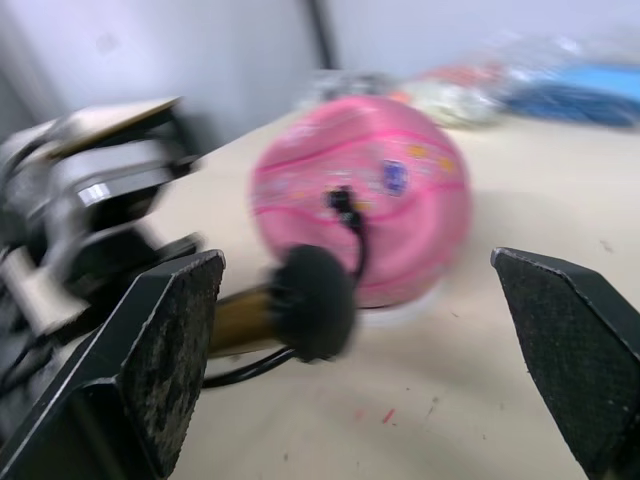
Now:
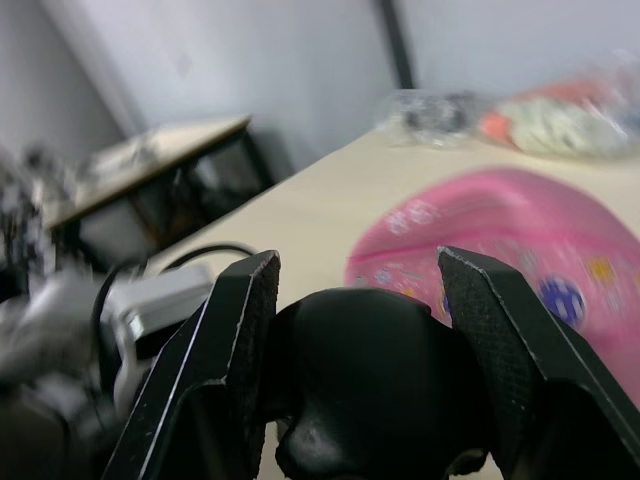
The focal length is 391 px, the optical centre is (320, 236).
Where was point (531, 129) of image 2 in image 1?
[423, 103]
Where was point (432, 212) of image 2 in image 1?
[316, 126]
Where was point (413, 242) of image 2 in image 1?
[301, 150]
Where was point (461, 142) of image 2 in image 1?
hidden
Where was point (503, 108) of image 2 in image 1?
[406, 86]
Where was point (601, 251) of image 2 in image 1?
[420, 140]
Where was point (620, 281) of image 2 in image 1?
[429, 157]
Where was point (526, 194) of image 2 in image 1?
[377, 108]
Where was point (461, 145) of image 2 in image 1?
hidden
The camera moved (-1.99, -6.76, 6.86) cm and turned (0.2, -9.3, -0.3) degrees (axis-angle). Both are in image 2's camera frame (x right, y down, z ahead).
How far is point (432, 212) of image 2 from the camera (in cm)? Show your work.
Match in image 1: (316, 126)
Lens distortion: small
Corrected for the turn = (316, 126) rotated by (-0.2, 9.3, 0.3) degrees = (380, 126)
Parallax in y = 126 − 212 = -86 px
Pixels from centre = 126 − 236 = -110 px
Depth = (focal length × move down − pixels from centre × move ahead) / parallax = (391 × (-6.76) − (-110) × 6.86) / (-86) = (-2643.16 − (-754.6)) / (-86) = -1888.56 / (-86) = 22.0 cm
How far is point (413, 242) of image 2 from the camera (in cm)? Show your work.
Match in image 1: (301, 150)
Lens distortion: small
Corrected for the turn = (301, 150) rotated by (-0.2, 9.3, 0.3) degrees = (365, 151)
Parallax in y = 151 − 242 = -91 px
Pixels from centre = 151 − 236 = -85 px
Depth = (focal length × move down − pixels from centre × move ahead) / parallax = (391 × (-6.76) − (-85) × 6.86) / (-91) = (-2643.16 − (-583.1)) / (-91) = -2060.06 / (-91) = 22.6 cm
